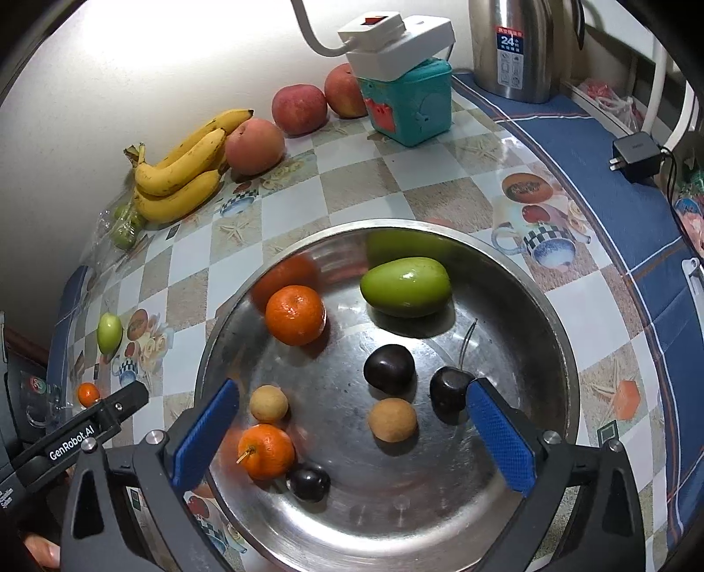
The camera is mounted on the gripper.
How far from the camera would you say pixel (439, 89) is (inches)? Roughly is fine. About 7 inches.
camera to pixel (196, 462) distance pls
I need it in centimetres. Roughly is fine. Roughly 6 centimetres from the viewpoint.
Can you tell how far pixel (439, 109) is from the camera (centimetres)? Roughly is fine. Its depth is about 21 centimetres.
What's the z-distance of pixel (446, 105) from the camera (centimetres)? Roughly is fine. 21 centimetres or so.
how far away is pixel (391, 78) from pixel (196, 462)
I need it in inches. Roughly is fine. 11 inches
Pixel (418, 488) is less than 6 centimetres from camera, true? no
